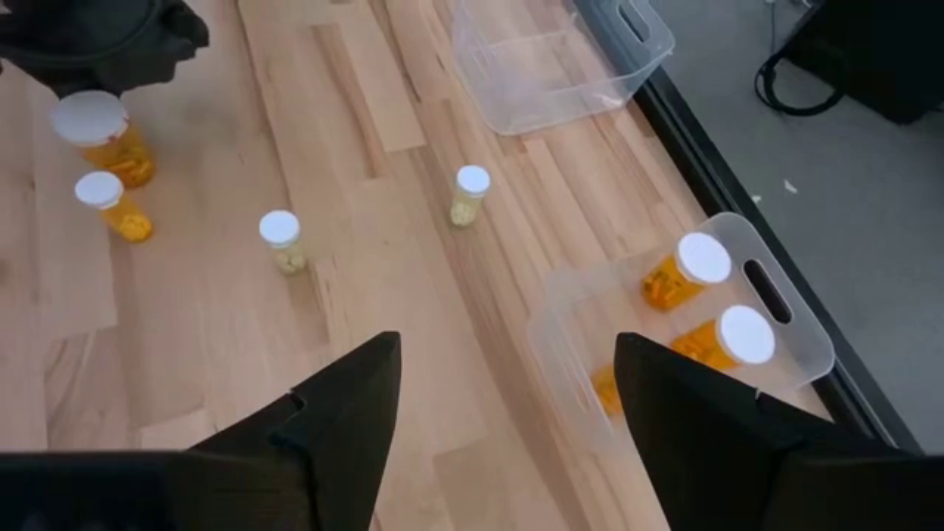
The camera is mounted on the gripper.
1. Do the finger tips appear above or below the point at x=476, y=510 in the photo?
Above.
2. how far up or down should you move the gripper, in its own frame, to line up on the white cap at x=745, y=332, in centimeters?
Down 11 cm.
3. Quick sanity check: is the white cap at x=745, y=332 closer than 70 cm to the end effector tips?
Yes.
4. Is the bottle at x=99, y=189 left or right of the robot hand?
Left.
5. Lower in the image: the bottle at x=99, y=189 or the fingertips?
The fingertips.
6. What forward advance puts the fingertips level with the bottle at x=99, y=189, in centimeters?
22 cm.
